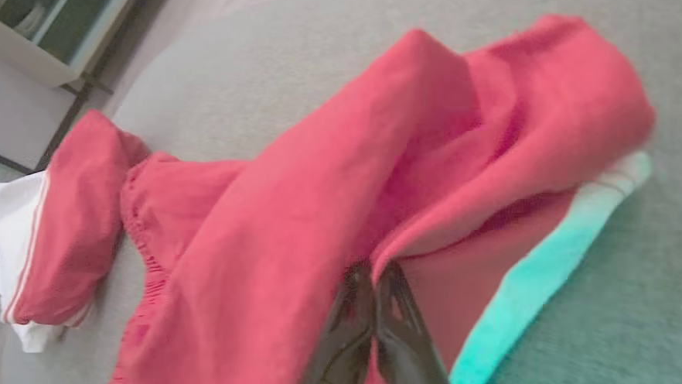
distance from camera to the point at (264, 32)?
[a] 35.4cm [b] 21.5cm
[a] 35.4cm
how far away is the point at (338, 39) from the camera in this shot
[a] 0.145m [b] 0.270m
[b] 0.270m
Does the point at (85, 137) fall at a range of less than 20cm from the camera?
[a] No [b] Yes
[a] No
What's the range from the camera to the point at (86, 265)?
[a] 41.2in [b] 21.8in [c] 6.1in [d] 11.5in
[d] 11.5in
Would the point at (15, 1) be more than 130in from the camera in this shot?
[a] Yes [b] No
[b] No
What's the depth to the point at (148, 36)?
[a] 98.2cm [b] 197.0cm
[b] 197.0cm
